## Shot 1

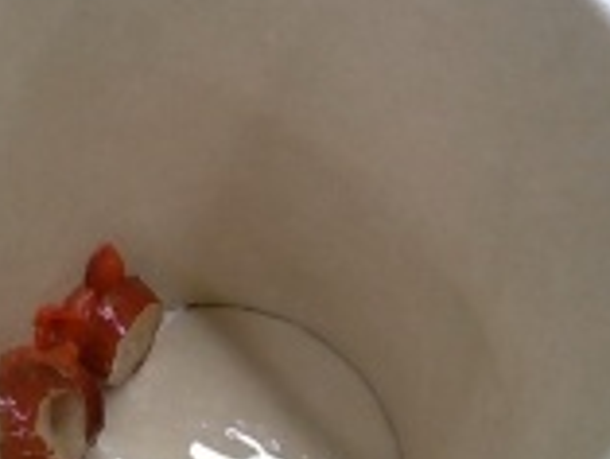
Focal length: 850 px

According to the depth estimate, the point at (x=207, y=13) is 11.1 cm from the camera.
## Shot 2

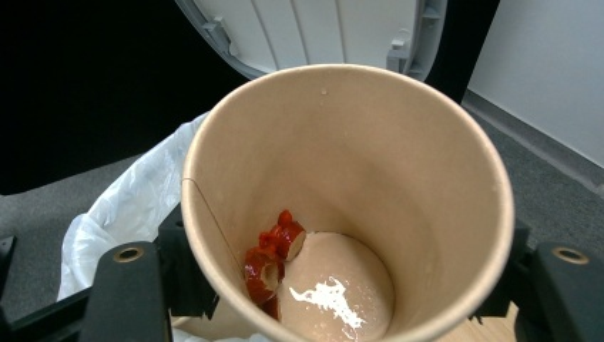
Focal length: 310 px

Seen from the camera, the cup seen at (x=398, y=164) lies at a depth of 11.0 cm.
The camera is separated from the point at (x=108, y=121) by 65.6 cm.
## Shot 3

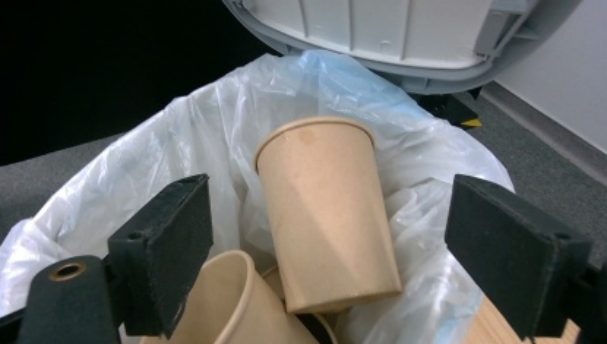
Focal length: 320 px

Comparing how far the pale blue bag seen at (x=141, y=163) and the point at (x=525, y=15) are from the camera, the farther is the pale blue bag seen at (x=141, y=163).
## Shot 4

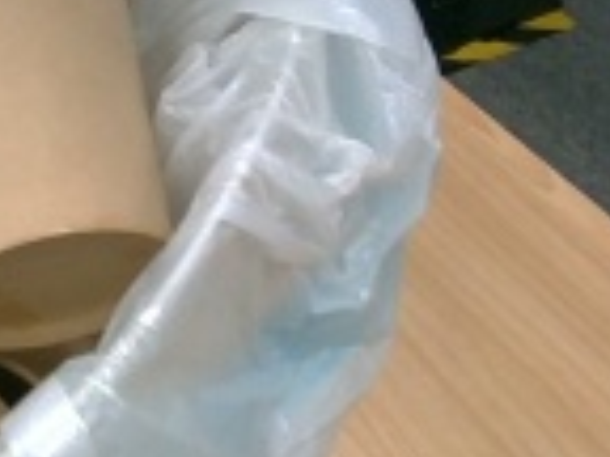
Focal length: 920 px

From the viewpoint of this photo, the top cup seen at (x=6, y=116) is 17.0 cm away.
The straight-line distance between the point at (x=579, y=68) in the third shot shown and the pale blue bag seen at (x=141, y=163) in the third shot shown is 157.1 cm.
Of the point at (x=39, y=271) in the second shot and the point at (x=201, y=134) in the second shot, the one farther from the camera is the point at (x=39, y=271) in the second shot.
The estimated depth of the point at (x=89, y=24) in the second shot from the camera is 54.0 cm.
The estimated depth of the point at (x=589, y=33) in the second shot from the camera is 109.3 cm.
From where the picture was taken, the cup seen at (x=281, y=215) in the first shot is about 14.5 cm away.
